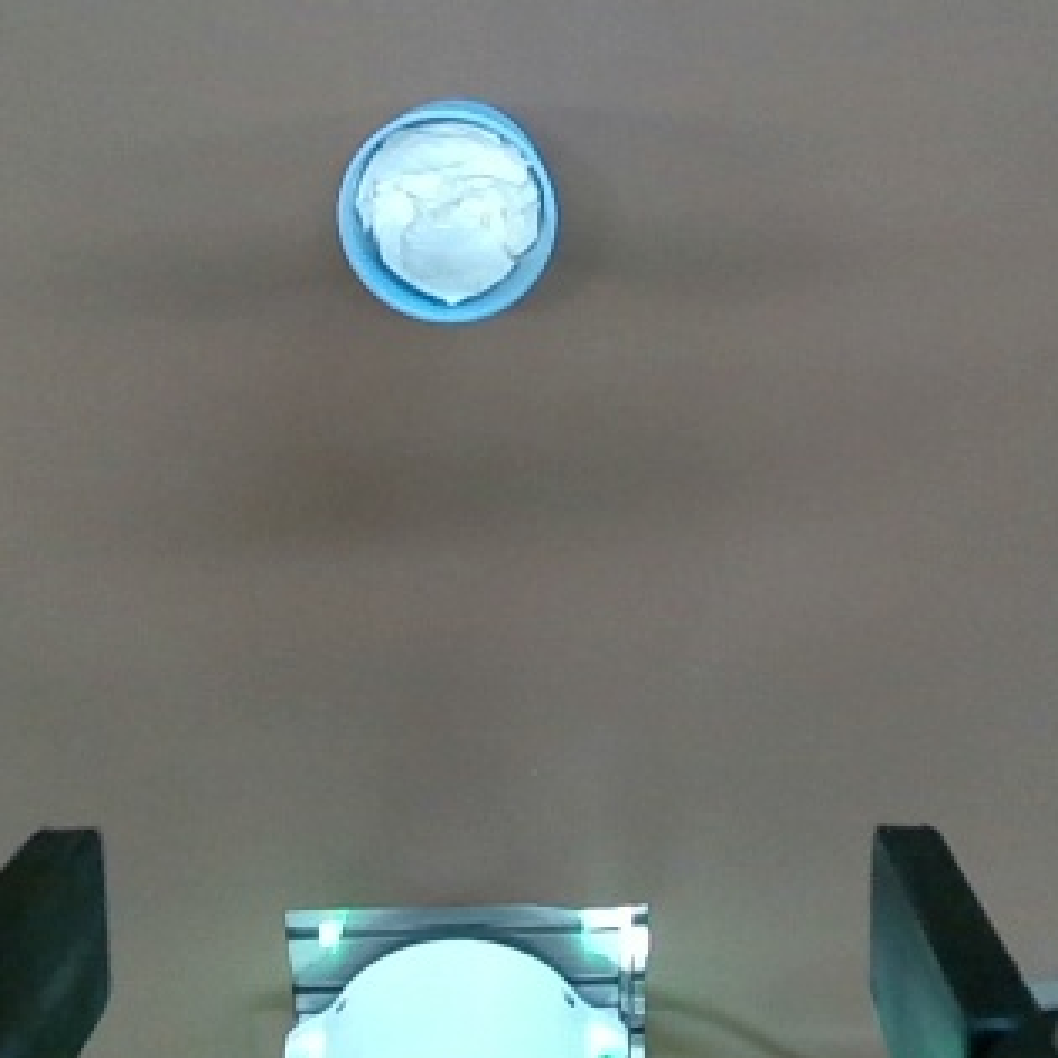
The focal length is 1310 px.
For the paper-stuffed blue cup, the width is 8.2cm.
